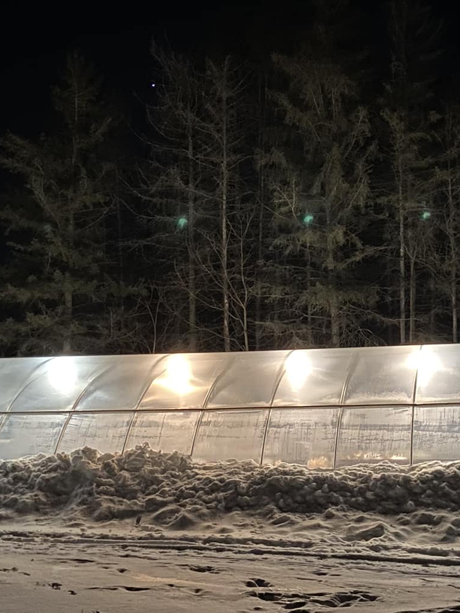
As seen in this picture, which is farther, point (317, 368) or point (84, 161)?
point (84, 161)

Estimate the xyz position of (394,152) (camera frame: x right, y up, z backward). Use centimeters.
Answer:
(480, 450, -2231)

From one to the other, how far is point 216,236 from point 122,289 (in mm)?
3309

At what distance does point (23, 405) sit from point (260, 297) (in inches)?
437

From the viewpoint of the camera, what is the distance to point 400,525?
8.78 meters

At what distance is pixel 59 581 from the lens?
260 inches

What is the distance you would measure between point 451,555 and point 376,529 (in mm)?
1110

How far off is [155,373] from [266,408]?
2.37m

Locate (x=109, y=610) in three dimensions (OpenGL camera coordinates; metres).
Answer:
(-0.82, -2.10, -5.53)

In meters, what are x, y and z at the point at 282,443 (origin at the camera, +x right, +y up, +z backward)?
(0.77, -1.99, -11.34)

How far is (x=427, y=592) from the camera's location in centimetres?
608

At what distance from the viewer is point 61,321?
76.1ft

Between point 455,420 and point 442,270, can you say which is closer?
point 455,420

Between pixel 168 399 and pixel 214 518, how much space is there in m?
3.33

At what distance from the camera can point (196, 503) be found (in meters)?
9.90

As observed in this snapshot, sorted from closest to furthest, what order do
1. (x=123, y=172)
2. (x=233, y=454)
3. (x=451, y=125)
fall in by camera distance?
(x=233, y=454)
(x=451, y=125)
(x=123, y=172)

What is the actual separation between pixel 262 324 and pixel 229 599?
50.4ft

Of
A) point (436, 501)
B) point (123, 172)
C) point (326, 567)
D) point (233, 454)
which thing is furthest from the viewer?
point (123, 172)

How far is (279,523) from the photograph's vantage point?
9211mm

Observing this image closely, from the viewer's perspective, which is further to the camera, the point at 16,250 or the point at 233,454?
the point at 16,250

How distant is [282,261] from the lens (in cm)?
2403

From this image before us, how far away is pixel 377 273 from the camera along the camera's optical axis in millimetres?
25635

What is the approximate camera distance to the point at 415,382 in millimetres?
11447
